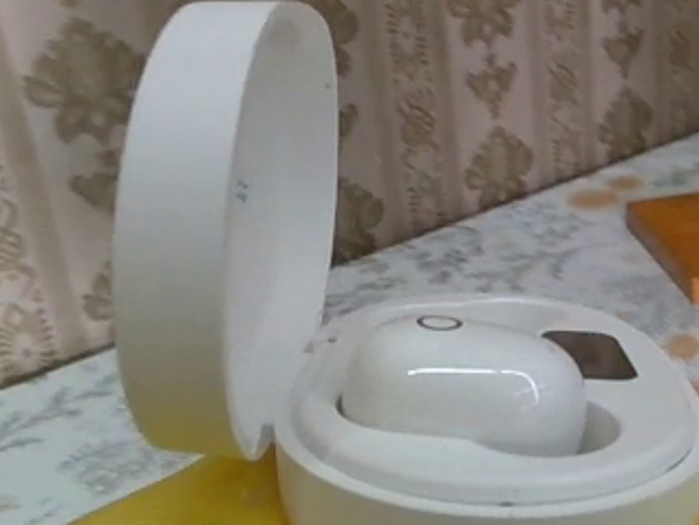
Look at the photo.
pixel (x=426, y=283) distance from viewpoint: 567 millimetres.
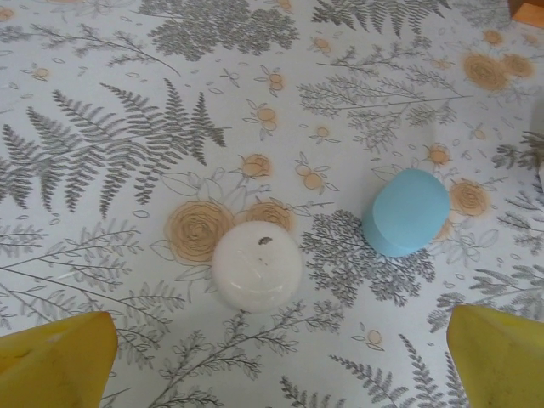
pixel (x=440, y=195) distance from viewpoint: 202 millimetres.
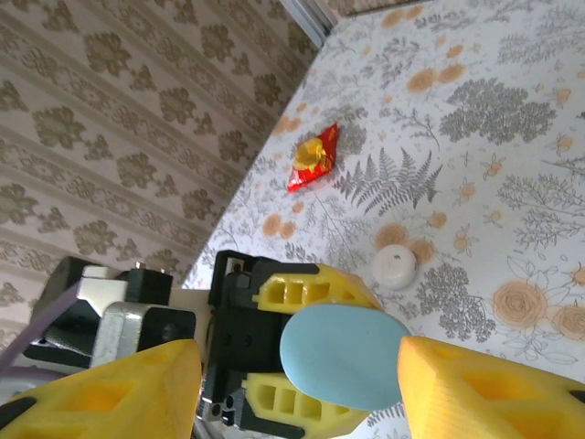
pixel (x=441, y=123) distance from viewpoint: 443 millimetres.
